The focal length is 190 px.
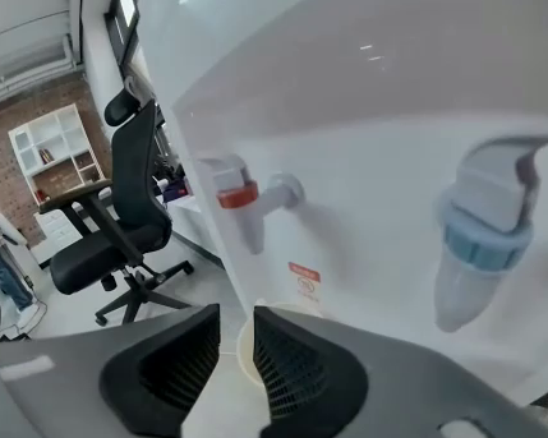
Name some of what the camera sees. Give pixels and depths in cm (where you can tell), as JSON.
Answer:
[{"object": "blue tap", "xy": [479, 231]}, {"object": "red tap", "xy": [243, 199], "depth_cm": 10.2}]

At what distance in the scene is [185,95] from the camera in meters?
0.108

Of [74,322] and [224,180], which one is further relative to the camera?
[74,322]

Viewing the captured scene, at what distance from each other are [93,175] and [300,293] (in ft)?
9.770

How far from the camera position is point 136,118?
712 millimetres

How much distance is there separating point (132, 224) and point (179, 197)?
0.604 metres

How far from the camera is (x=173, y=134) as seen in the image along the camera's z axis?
144 mm

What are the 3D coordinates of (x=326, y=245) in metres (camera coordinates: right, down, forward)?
(0.037, 0.019, 0.136)

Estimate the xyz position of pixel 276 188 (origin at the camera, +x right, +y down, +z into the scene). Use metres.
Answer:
(0.002, -0.021, 0.129)

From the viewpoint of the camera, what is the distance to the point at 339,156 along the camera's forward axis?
0.099 metres

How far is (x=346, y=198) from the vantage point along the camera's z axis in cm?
10.8

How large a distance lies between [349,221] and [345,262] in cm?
3.3

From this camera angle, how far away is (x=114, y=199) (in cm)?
83.2

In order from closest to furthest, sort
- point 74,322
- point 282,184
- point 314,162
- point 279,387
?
point 279,387 → point 314,162 → point 282,184 → point 74,322

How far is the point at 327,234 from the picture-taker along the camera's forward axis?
12.9 cm

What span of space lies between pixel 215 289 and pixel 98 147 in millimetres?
2562

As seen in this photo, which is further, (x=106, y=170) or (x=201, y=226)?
(x=106, y=170)

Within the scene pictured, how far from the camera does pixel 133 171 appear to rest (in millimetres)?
715
